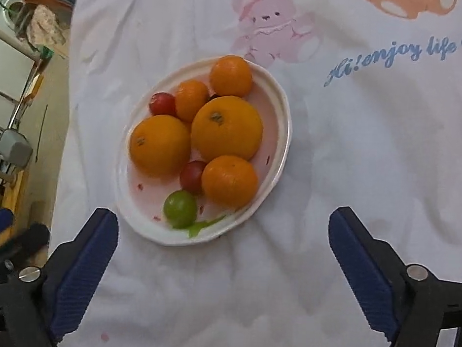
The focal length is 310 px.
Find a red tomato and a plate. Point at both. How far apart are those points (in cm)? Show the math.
Red tomato: at (192, 172), depth ≈ 27.1 cm
Plate: at (140, 197), depth ≈ 30.2 cm
Difference across the image ≈ 6.6 cm
Depth difference = 30.2 − 27.1 = 3.1 cm
Straight-line distance = √(difference across the image² + depth difference²) = √(6.6² + 3.1²) = 7.3 cm
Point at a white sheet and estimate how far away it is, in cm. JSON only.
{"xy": [455, 185], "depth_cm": 16.4}
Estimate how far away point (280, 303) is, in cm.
19.7
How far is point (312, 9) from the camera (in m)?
0.301
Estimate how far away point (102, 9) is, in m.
0.492
